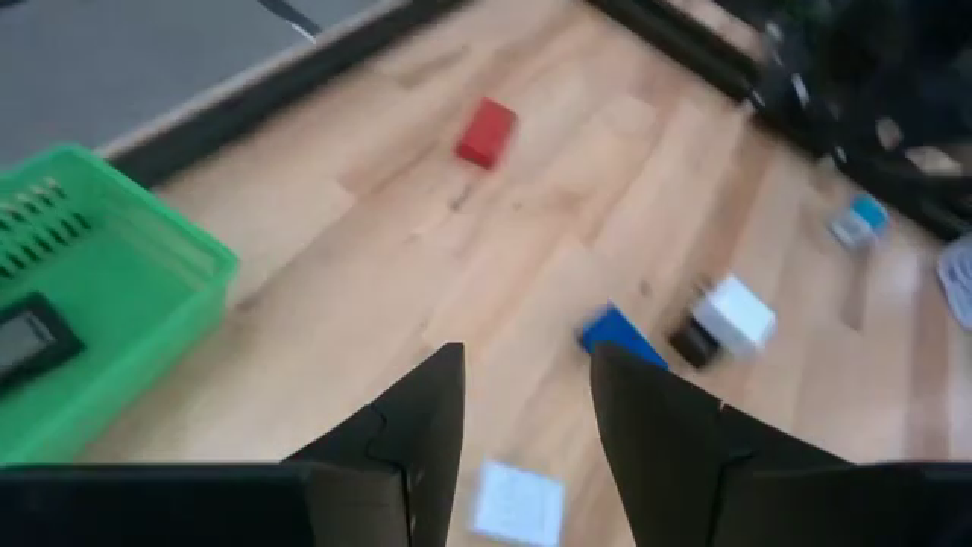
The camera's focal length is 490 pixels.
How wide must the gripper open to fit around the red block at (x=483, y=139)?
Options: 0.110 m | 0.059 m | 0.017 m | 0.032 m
0.032 m
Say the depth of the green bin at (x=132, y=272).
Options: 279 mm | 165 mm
279 mm
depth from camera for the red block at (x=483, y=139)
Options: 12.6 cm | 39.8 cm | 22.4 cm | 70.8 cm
39.8 cm
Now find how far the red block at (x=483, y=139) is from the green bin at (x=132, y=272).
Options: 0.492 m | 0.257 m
0.257 m
